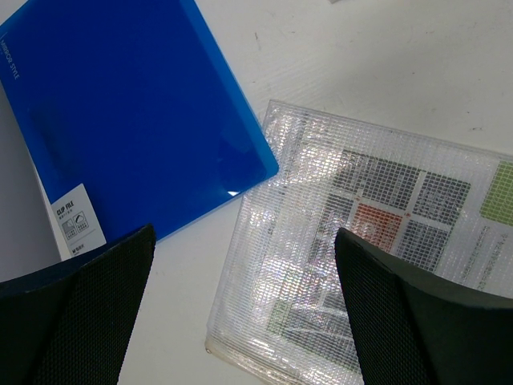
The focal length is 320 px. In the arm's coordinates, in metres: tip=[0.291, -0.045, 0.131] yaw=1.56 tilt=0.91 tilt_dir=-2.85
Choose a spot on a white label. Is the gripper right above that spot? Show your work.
White label: pixel (74, 212)
Going straight down, the gripper lands at: (301, 212)
Error right in the image ≈ -0.243 m
Error up in the image ≈ -0.010 m
Image right, in the arm's axes = (cos(yaw), sin(yaw)) = (cos(1.56), sin(1.56)) = (0.011, 1.000)
Image up, in the arm's axes = (-sin(yaw), cos(yaw)) = (-1.000, 0.011)
Move = error right · image right + error up · image up = -0.243 · (0.011, 1.000) + (-0.010) · (-1.000, 0.011) = (0.007, -0.243) m
New position = tip + move = (0.291, -0.045) + (0.007, -0.243) = (0.298, -0.288) m
Length of the move = √(0.007² + (-0.243)²) = 0.243 m
Lined up (within 0.02 m)? 0.243 ≥ 0.02, so no
